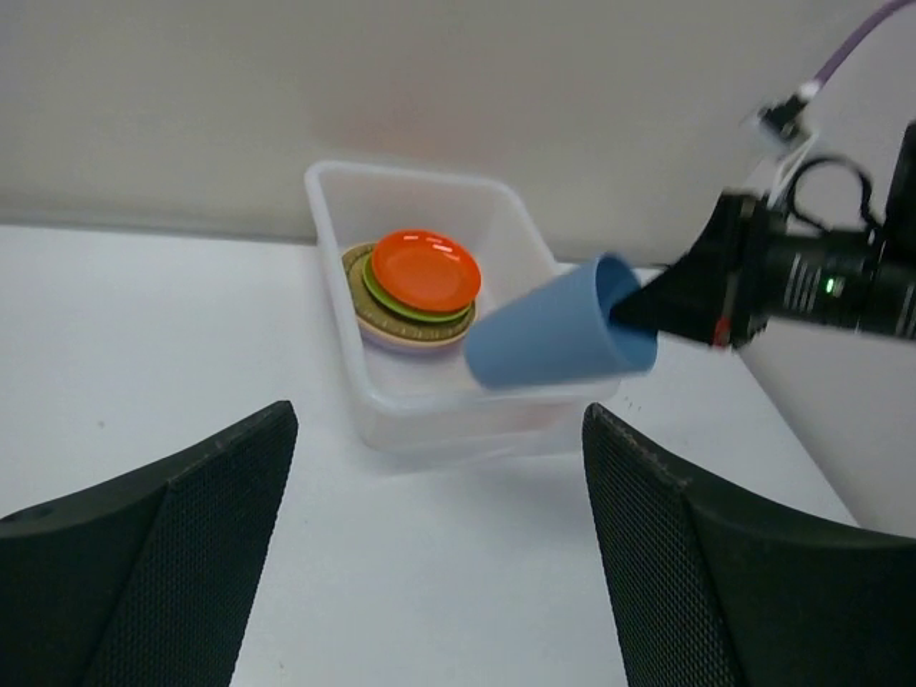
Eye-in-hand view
Does the blue cup located at x=554, y=335 lie closer than 5.2 inches to the tips of the claw? Write 1 for yes and 0 for no. -> 0
What is the remaining forward travel for the fingers to reach the plastic bin located at x=415, y=404, in inches? -> 8.1
Estimate how far the plastic bin located at x=415, y=404 sits to the left or right of the gripper tips. (in inches) -> left 1.3
